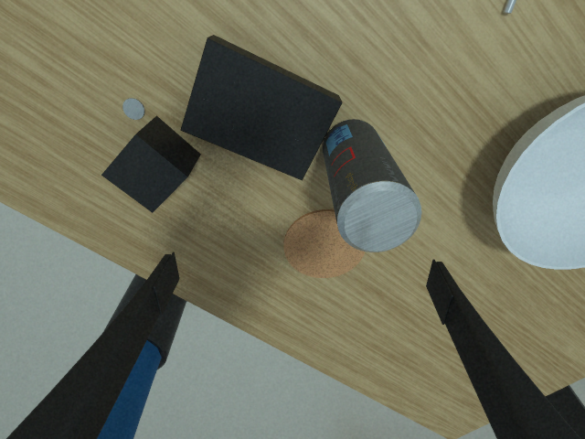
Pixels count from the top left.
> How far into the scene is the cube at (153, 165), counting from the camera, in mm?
about 289 mm
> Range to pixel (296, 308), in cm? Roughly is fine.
about 45 cm
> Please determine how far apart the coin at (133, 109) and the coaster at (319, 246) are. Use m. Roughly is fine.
about 0.23 m
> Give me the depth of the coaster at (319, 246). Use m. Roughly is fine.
about 0.39 m
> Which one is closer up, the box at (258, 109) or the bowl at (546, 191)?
the box
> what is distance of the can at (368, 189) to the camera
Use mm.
about 210 mm
